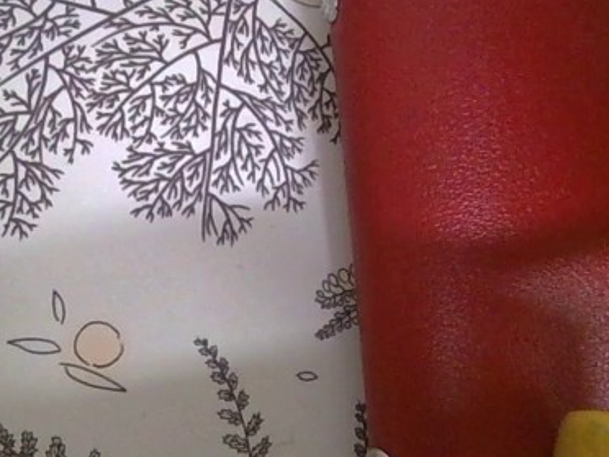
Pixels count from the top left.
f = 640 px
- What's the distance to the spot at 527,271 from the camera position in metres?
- 0.096 meters
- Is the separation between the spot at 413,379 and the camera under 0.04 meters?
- no
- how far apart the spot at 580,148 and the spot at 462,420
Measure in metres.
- 0.043 meters
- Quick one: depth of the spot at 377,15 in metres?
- 0.095 meters
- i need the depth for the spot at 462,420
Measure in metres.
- 0.093 meters
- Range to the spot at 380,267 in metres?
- 0.096 meters
